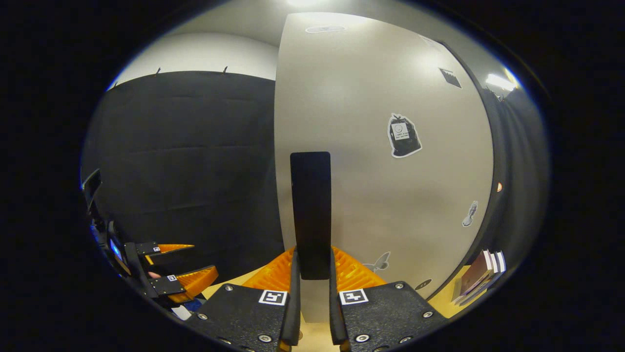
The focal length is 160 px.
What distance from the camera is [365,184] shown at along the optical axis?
0.516 feet

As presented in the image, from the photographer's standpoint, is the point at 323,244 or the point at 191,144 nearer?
the point at 323,244

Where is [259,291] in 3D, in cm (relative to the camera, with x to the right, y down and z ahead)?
(-3.0, 7.0, 6.2)

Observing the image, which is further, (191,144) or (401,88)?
(191,144)

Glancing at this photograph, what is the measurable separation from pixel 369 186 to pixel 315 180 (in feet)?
0.22

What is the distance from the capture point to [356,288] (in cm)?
7.1

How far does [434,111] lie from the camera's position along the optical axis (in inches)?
4.90

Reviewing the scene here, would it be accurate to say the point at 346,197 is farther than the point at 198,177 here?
No

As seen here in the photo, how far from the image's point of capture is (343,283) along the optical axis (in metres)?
0.08

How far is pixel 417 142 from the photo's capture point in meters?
0.14

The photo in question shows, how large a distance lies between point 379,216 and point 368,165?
0.06 metres

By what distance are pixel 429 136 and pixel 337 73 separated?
0.14 m

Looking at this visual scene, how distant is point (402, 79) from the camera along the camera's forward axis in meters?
0.13

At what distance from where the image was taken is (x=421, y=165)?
13.8 cm

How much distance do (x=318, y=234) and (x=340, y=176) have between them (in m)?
0.07

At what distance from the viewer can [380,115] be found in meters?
0.15

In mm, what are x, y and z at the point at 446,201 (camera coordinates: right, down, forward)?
(153, 28, 129)

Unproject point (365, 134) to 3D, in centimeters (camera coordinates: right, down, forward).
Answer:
(5.6, -5.5, 15.5)

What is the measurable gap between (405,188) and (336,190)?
0.08 metres

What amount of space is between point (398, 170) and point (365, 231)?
0.271ft

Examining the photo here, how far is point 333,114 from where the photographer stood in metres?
0.16
